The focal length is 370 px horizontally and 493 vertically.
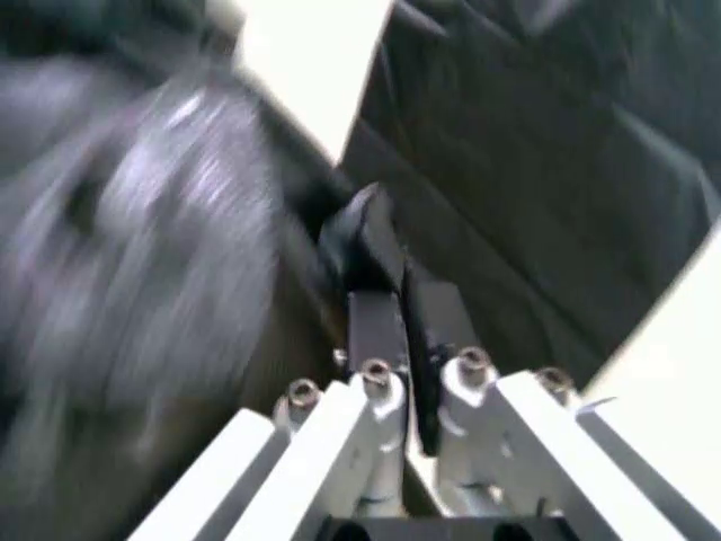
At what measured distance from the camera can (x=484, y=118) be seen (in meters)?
0.32

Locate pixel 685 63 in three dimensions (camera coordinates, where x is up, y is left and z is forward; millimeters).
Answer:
(100, -209, 228)

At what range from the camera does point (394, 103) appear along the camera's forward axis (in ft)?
1.29

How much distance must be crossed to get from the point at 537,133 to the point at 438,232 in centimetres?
11.3

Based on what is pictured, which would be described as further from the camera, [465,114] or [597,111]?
[465,114]

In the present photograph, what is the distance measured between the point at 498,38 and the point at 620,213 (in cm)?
14.3

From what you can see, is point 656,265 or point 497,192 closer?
point 656,265

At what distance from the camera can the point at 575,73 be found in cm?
26.8

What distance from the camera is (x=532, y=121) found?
29.3 centimetres

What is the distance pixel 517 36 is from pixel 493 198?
0.10 meters

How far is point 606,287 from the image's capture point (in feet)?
0.88

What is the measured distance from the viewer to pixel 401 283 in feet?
0.40

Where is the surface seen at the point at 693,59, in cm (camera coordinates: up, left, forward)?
(10.1, -21.1, 22.5)

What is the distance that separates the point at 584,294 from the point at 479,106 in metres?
0.15

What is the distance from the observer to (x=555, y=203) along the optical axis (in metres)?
0.29

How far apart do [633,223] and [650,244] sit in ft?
0.05

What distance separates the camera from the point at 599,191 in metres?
0.27

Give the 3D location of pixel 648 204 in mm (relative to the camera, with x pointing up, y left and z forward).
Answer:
(36, -201, 247)

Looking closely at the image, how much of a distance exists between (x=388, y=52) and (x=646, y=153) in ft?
0.82

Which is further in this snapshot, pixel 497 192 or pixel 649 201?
pixel 497 192

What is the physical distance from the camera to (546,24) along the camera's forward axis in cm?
27.8
